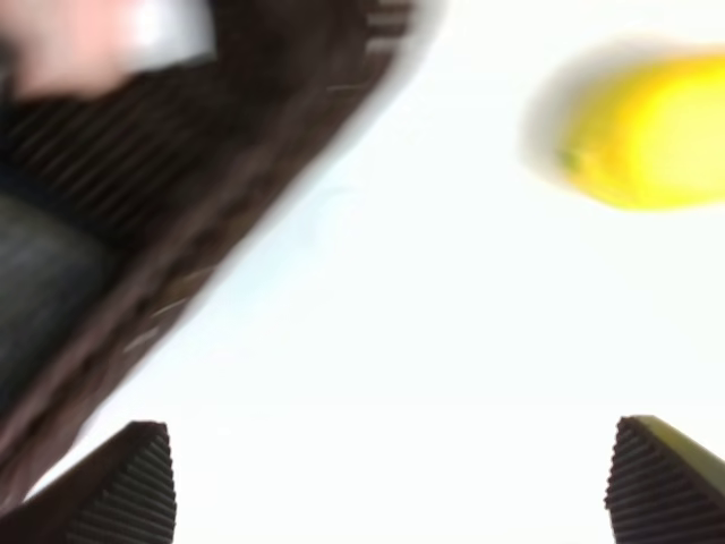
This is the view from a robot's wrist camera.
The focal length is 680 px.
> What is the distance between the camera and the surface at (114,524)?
Approximately 9.7 centimetres.
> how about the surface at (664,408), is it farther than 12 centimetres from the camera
Yes.
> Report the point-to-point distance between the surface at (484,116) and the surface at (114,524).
Approximately 17.4 centimetres.
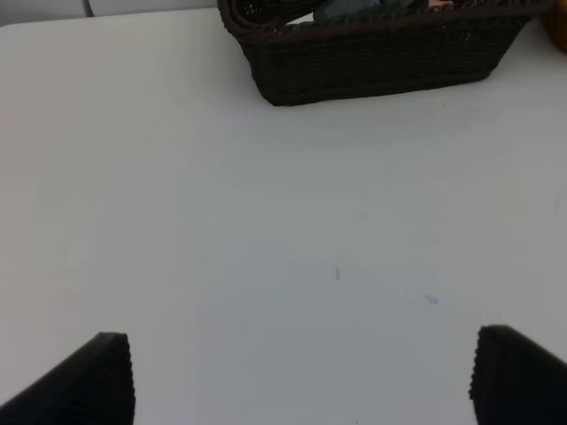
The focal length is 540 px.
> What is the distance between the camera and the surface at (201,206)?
Approximately 43.4 centimetres.
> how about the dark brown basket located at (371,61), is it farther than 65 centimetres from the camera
No.
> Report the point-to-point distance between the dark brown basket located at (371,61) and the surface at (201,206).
Approximately 18.8 centimetres.
